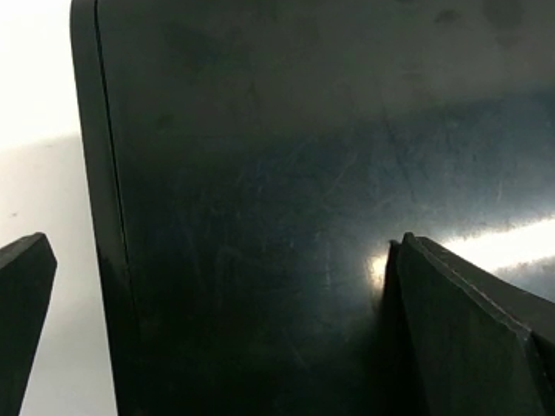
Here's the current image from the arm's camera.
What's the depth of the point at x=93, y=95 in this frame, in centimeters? 16.9 cm
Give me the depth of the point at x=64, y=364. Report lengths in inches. 13.0 in
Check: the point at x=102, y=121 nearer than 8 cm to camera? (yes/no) no
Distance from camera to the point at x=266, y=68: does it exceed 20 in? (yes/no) no
